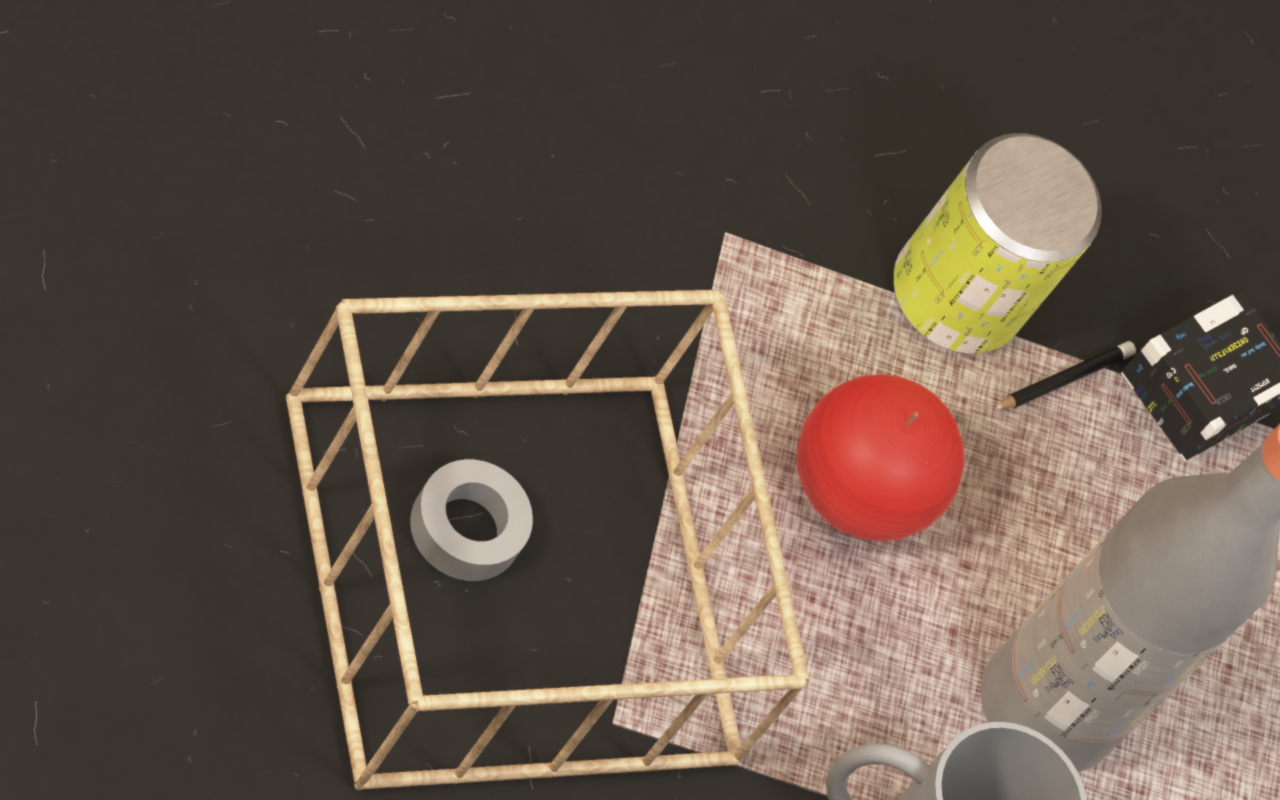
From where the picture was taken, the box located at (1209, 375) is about 2.47 m away.
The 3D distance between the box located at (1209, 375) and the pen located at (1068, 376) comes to 0.07 m.
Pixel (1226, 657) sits 2.45 m from the camera.
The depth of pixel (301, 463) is 2.32 m.
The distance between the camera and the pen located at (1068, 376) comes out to 2.48 m.
